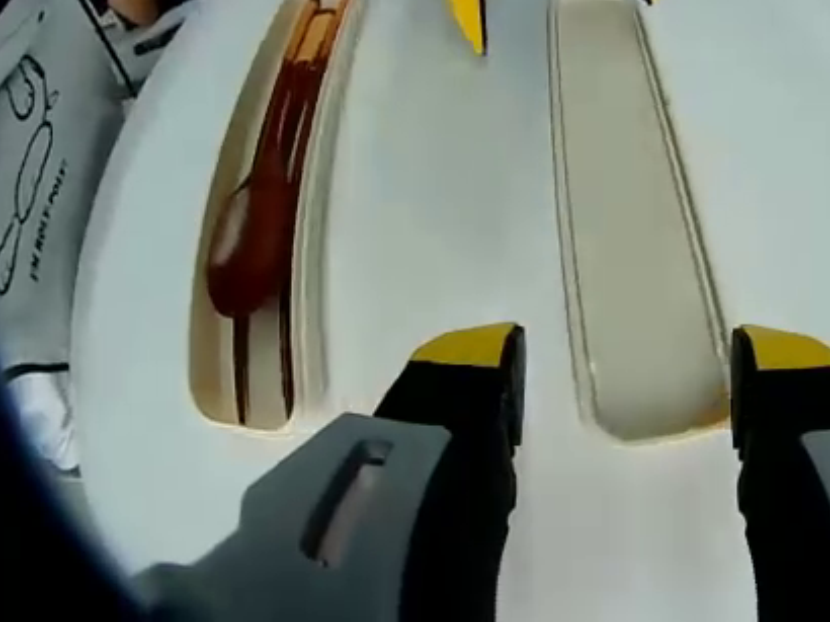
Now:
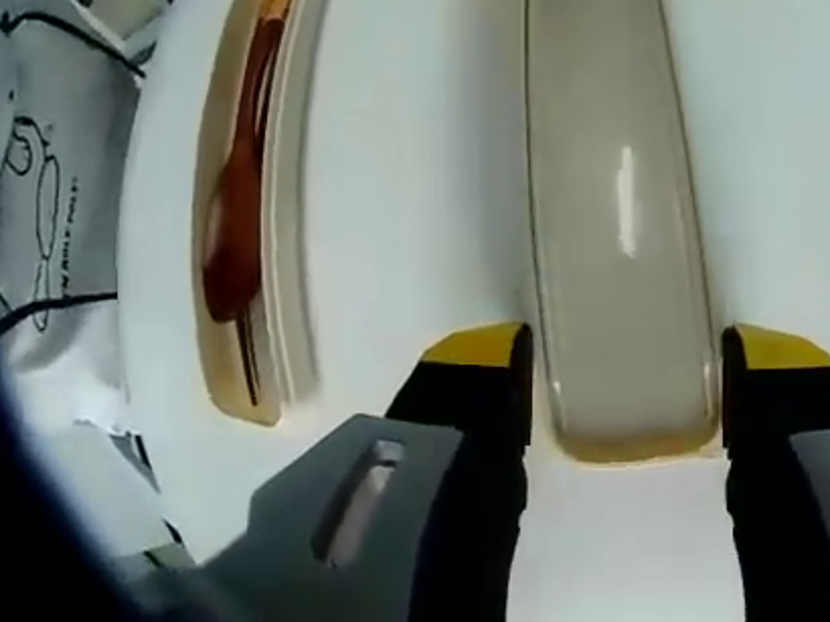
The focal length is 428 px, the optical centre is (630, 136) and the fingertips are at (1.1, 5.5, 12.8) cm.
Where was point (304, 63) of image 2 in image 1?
[335, 103]
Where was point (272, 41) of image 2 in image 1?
[302, 80]
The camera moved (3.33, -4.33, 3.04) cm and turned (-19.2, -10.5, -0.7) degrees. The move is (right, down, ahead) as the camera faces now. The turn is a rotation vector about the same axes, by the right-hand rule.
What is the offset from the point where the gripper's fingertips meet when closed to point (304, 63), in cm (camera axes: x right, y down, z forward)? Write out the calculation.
In image 1: (335, 103)
Lens distortion: too large to triangulate
Depth by eye ≈ 14.2 cm
Right of the camera ≈ -13.9 cm
Down from the camera ≈ -3.1 cm
From the fingertips = (right, down, depth) - fingertips = (-13.9, -3.1, 14.2) - (1.1, 5.5, 12.8) = (-15.0, -8.6, 1.4) cm
Would closing now pinch that exact spot? no
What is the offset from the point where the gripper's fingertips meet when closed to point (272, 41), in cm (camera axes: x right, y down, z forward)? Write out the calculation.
In image 1: (302, 80)
Lens distortion: too large to triangulate
Depth by eye ≈ 13.7 cm
Right of the camera ≈ -15.9 cm
Down from the camera ≈ -4.2 cm
From the fingertips = (right, down, depth) - fingertips = (-15.9, -4.2, 13.7) - (1.1, 5.5, 12.8) = (-17.0, -9.7, 0.9) cm
Would closing now pinch that exact spot? no
